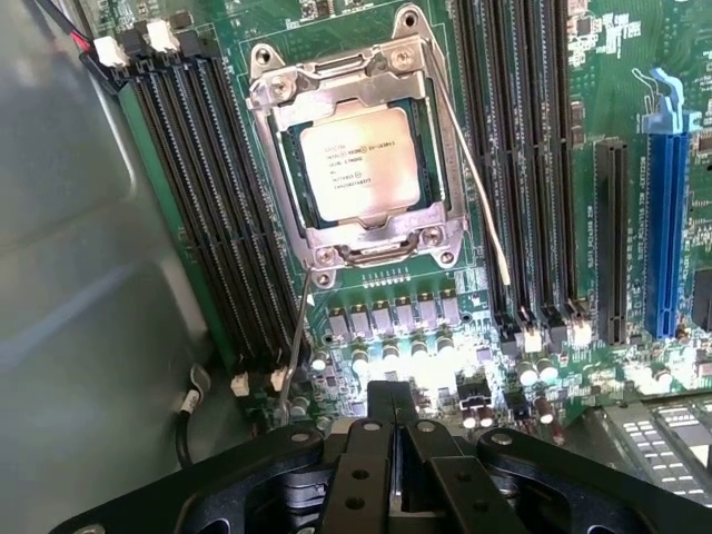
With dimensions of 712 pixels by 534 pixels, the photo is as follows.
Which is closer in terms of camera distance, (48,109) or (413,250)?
(48,109)

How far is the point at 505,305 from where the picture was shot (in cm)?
19.4

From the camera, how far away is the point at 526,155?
170 mm

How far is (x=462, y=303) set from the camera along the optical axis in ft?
0.660

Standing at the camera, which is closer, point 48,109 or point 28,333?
point 28,333

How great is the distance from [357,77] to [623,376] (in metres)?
0.186

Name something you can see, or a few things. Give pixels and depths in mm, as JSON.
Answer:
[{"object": "small flat square silver-grey cpu", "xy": [359, 165], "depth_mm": 172}, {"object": "green motherboard", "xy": [623, 78], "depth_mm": 161}]

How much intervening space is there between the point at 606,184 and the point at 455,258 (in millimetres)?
65

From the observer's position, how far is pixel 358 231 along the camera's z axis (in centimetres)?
18.3

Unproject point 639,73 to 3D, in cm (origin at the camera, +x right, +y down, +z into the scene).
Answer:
(10.5, -7.3, 16.0)

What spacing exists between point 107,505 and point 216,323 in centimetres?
14.1

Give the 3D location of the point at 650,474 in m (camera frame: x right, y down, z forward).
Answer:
(0.124, 0.085, 0.182)

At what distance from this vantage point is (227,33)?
0.164m

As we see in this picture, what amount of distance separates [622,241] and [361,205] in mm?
108

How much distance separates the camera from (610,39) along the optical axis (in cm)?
15.6

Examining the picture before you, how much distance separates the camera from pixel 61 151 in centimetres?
14.5

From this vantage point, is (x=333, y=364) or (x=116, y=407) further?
(x=333, y=364)

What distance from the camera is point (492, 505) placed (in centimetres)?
7.3
